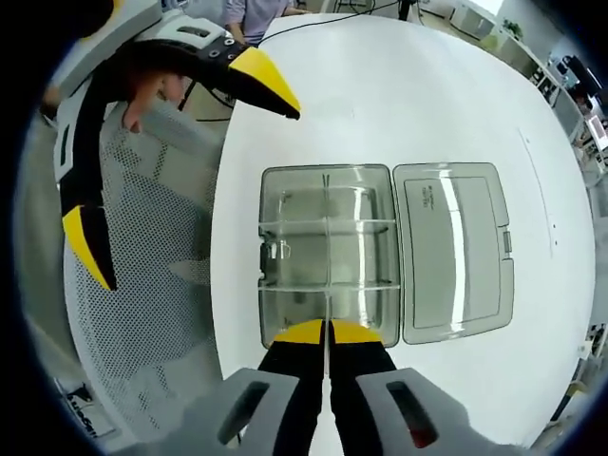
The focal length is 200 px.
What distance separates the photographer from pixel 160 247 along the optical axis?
0.18 m

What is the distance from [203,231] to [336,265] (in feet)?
0.56

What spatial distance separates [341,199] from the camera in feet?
0.70

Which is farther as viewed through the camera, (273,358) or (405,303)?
(405,303)

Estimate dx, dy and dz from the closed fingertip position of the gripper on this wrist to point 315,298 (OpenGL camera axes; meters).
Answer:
(-0.016, -0.013, -0.068)

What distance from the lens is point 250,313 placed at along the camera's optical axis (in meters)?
0.20

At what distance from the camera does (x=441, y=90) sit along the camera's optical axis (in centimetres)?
25.0

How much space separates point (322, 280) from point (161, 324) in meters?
0.21

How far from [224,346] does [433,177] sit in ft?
0.96

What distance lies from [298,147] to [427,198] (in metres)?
0.16

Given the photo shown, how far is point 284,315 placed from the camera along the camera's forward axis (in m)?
0.19

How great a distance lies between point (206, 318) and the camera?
8.44 inches

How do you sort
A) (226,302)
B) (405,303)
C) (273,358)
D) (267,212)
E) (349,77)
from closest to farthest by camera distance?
(273,358) < (405,303) < (267,212) < (226,302) < (349,77)

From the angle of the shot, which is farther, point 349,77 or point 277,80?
point 349,77

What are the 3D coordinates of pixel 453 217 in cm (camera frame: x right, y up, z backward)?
(12.6, 1.4, -16.0)

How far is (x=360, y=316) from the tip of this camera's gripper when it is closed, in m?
0.08

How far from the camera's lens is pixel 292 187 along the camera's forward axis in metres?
0.21

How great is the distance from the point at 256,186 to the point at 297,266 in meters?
0.10

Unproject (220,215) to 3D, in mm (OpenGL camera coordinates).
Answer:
(-119, 20, -219)

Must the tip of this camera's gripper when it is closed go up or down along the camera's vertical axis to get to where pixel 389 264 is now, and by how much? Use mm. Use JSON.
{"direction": "up", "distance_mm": 25}

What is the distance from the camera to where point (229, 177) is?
0.23 metres

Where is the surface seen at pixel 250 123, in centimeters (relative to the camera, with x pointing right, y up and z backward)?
(-9.9, 15.3, -24.3)

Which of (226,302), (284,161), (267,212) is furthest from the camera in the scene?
(284,161)

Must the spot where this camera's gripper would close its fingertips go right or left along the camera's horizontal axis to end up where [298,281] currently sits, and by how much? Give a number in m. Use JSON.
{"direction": "left", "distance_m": 0.033}

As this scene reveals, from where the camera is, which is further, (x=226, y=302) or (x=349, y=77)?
(x=349, y=77)

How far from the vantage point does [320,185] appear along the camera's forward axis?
0.21 metres

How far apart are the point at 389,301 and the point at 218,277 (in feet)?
0.61
